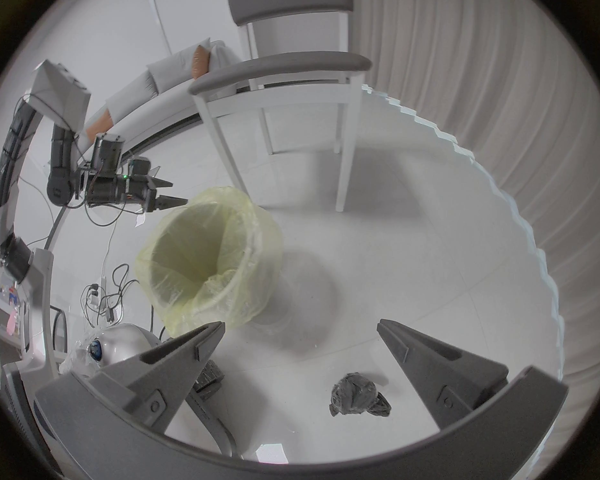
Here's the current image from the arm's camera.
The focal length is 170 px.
Question: Give the depth of the point at (228,283) relative to the camera.
Answer: 0.226 meters.

Question: Give the depth of the point at (248,263) relative to the camera.
Answer: 0.236 meters.

Question: Give the depth of the point at (317,374) relative to the camera.
Answer: 0.337 meters.

Question: Give the depth of the point at (409,218) relative to the camera.
Answer: 0.528 meters.

